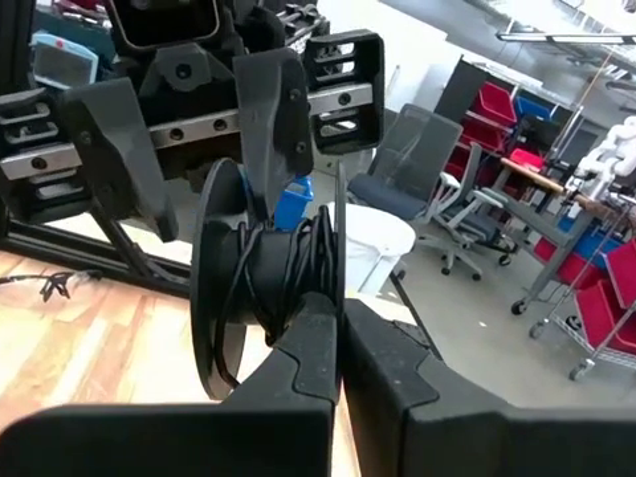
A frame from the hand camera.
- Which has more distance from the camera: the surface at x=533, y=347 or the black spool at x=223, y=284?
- The surface at x=533, y=347.
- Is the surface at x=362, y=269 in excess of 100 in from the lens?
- No.
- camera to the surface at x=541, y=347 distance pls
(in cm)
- ~297.9 cm.
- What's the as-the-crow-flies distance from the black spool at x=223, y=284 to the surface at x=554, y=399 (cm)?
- ~282.0 cm.
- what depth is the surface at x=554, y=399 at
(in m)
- ~2.436 m.
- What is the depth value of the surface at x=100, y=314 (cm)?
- ~56.7 cm.
